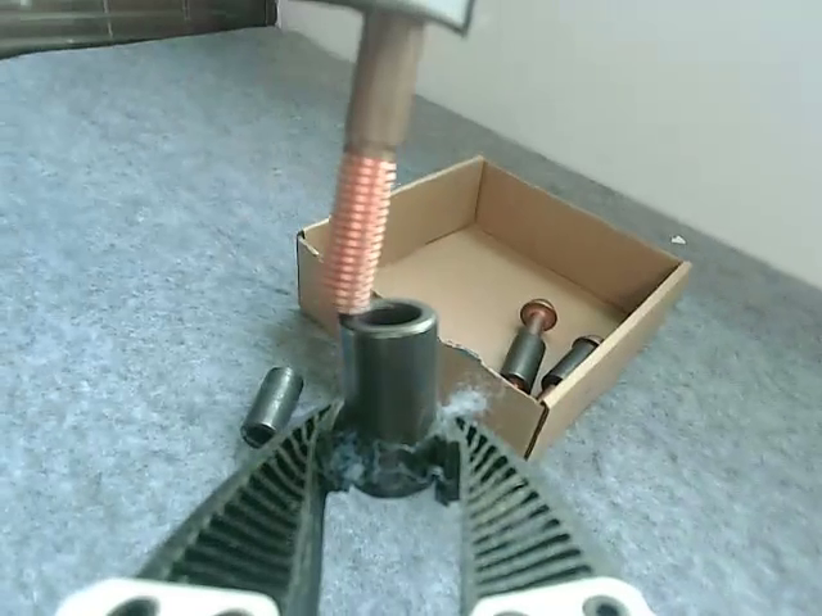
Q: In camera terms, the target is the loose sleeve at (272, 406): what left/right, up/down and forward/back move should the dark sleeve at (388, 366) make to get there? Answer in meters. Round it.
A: left: 0.06, down: 0.03, forward: 0.15
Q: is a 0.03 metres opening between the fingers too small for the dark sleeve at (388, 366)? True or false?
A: false
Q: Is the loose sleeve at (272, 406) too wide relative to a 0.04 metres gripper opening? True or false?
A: false
